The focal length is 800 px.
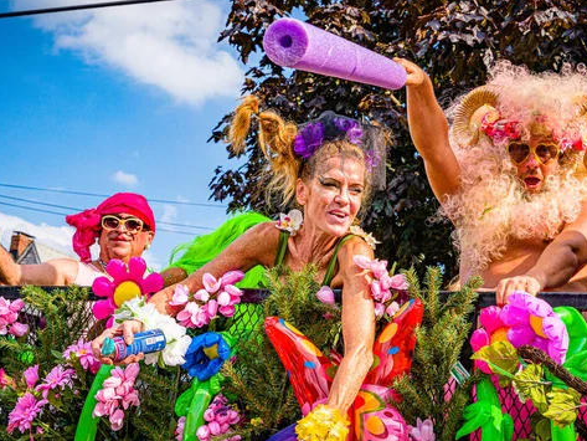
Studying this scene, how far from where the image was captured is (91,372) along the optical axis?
8.92 ft

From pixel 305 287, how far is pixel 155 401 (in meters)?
0.61

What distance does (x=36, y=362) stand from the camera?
9.23 feet

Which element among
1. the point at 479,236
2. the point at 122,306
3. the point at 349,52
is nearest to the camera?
the point at 349,52

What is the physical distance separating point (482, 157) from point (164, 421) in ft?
5.81

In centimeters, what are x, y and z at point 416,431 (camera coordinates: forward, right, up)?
(212, 33, -56)

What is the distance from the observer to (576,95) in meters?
3.32

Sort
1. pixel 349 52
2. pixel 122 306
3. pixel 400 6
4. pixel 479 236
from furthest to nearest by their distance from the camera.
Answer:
pixel 400 6 > pixel 479 236 > pixel 122 306 > pixel 349 52

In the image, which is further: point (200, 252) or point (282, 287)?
point (200, 252)

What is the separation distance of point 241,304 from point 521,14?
12.9ft

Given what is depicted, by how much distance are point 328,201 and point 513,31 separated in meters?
3.65

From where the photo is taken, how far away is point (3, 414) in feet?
9.93

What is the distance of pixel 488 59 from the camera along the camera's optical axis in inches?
225

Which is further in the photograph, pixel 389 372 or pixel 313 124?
pixel 313 124

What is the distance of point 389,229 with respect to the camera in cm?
630

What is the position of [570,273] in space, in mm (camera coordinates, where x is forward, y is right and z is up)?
(2872, 999, -193)

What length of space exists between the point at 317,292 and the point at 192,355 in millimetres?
441

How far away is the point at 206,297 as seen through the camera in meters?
2.62

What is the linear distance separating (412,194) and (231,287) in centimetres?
376

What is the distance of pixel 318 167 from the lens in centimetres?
270

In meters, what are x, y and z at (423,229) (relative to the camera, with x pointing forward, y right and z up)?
(6.37, 1.04, -0.07)

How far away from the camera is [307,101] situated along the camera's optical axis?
6.85m

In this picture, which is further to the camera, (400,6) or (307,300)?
(400,6)
